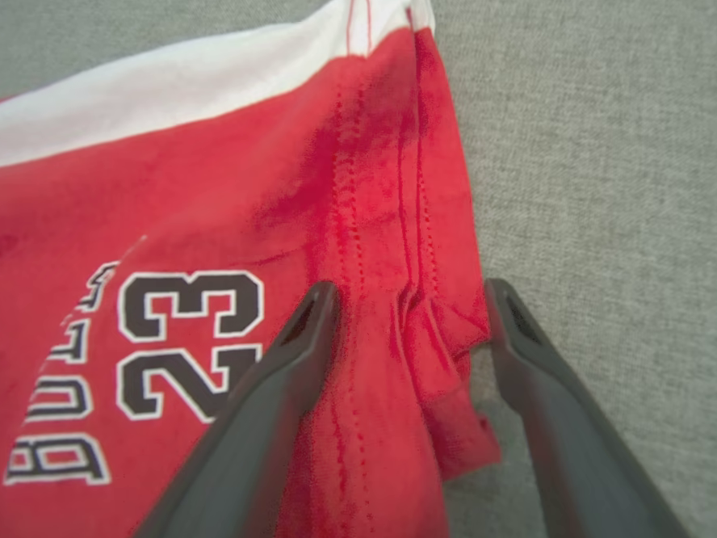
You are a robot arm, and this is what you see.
nearer item, the spot at pixel [499, 367] vs the spot at pixel [209, 135]: spot at pixel [499, 367]
the spot at pixel [379, 401] camera depth (cm): 9.0
point-to-point distance the spot at pixel [459, 256]–the spot at pixel [312, 136] (cm): 4.9
the spot at pixel [105, 23] or the spot at pixel [312, 136] nearer camera: spot at pixel [312, 136]
distance the spot at pixel [105, 23] to the spot at pixel [379, 401] (cm): 19.6
the spot at pixel [499, 132] to the spot at pixel [209, 135] straight line (cm): 8.6
